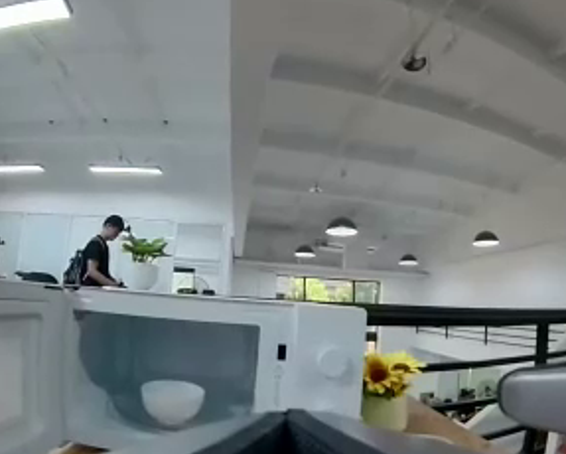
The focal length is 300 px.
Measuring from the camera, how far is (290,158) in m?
4.653

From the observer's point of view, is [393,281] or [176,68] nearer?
[176,68]

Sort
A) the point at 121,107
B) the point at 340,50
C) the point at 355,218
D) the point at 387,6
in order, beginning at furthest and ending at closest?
the point at 355,218 → the point at 121,107 → the point at 340,50 → the point at 387,6

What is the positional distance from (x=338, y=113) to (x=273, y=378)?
12.857 ft

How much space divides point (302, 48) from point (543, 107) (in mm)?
3322

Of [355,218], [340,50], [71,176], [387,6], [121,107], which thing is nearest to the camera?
[387,6]

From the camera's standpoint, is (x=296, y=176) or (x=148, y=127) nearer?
(x=148, y=127)

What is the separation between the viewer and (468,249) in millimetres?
5770

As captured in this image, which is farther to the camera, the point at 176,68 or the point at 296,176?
the point at 296,176

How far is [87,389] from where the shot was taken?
41.2cm

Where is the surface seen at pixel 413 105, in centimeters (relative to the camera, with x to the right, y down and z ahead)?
(158.3, -152.5, 344.8)

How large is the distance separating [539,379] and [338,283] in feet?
19.422

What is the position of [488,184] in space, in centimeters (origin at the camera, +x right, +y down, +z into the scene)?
(363.4, -84.4, 474.4)

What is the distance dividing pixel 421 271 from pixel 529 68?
4.524m

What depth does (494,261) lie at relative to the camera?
539.5 cm

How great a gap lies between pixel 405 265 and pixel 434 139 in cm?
291.9

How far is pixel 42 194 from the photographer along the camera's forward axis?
417.7 cm

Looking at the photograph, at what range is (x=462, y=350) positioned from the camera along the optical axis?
466.1 centimetres

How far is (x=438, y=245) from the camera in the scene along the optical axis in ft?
20.362

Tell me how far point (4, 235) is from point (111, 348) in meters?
5.192

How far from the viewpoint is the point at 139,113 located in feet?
12.011

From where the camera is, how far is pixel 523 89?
302.0 cm

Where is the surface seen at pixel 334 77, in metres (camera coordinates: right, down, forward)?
(0.575, -1.708, 3.264)
